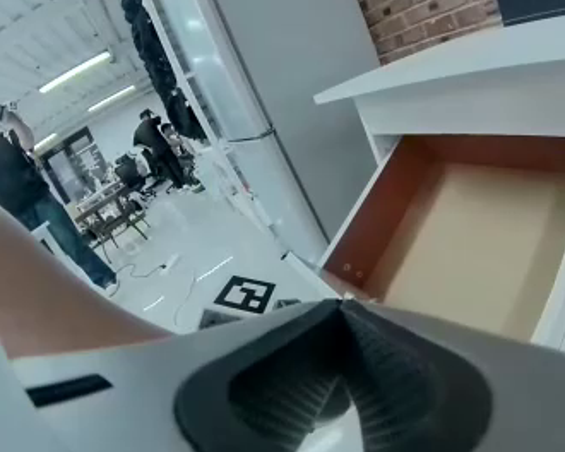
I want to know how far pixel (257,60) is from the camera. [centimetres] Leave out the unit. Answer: 60.7
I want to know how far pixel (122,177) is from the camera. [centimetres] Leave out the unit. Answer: 521.8
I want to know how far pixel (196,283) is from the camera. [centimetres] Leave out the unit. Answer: 190.3
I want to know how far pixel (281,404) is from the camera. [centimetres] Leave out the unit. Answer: 8.1
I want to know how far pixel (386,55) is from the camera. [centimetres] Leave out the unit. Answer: 77.4
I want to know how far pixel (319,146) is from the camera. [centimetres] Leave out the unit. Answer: 75.1
